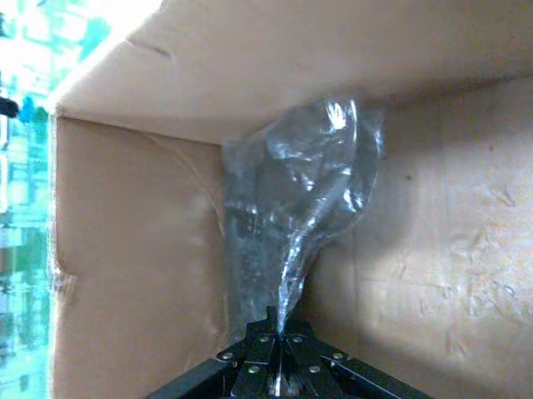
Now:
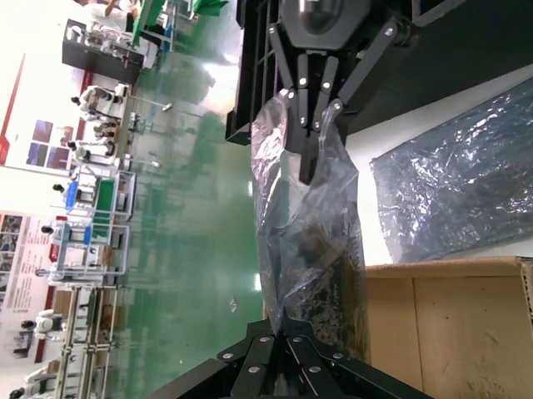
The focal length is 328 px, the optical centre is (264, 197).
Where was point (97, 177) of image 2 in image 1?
out of view
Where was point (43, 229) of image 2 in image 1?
out of view
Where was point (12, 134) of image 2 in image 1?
out of view
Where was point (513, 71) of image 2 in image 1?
out of view
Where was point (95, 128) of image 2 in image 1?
out of view
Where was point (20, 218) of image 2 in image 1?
out of view
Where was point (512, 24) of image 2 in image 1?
out of view
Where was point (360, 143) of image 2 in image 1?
out of view
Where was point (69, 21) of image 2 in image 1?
out of view
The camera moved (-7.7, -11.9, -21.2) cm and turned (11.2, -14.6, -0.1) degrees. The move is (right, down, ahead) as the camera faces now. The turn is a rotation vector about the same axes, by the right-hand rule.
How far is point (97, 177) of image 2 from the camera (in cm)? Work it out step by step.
Match in image 1: out of view, so can't triangulate
Estimated depth ≈ 579.0 cm
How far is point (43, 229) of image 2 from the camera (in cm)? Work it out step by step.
Match in image 1: out of view, so can't triangulate
Estimated depth ≈ 579.4 cm
